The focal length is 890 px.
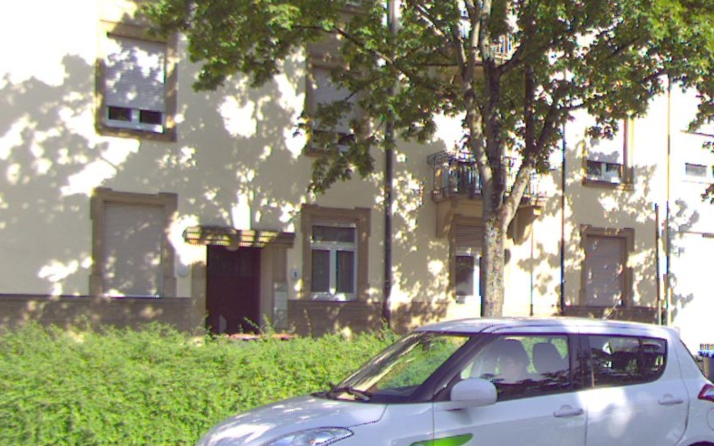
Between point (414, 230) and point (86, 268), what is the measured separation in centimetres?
733

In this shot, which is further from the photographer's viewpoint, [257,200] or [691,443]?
[257,200]

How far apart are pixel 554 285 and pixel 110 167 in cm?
1112

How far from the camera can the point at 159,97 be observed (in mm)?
20747

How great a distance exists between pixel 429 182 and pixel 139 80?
6.83 m

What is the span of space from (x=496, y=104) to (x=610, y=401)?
11.6 meters

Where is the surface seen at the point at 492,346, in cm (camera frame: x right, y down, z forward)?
(99, 87, 647)

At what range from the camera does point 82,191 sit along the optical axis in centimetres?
1997

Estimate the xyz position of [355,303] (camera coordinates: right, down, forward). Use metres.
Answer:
(0.02, 1.85, 21.71)

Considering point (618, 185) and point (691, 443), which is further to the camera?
point (618, 185)

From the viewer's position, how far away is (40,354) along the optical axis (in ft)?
40.7

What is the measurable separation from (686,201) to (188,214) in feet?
46.5

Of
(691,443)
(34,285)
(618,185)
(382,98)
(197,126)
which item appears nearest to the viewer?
(691,443)

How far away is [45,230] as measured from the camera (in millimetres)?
19688

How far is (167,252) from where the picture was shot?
20.4 meters

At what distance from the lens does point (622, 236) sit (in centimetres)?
2468

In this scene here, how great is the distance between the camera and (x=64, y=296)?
1967 cm

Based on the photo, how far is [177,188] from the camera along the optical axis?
20611 mm

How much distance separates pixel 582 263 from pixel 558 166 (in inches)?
107

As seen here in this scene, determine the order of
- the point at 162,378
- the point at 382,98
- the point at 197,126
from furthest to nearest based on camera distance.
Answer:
the point at 197,126, the point at 382,98, the point at 162,378

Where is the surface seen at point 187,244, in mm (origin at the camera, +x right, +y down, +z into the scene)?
(-3576, 496, 20592)

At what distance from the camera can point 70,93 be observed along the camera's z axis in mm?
20043
